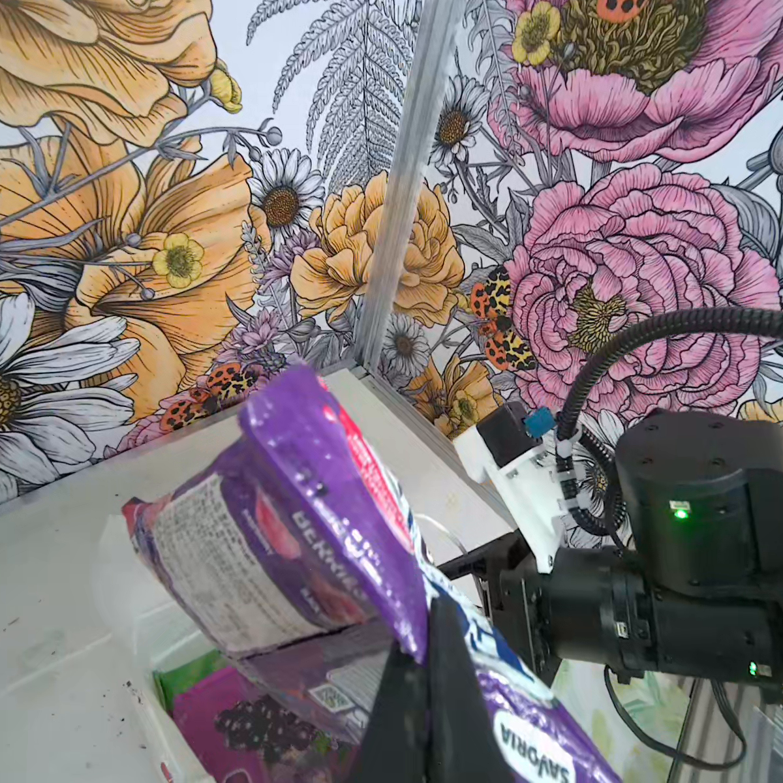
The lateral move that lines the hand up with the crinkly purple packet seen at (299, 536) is 23 mm to the left.
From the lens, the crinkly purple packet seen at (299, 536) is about 81 mm away.
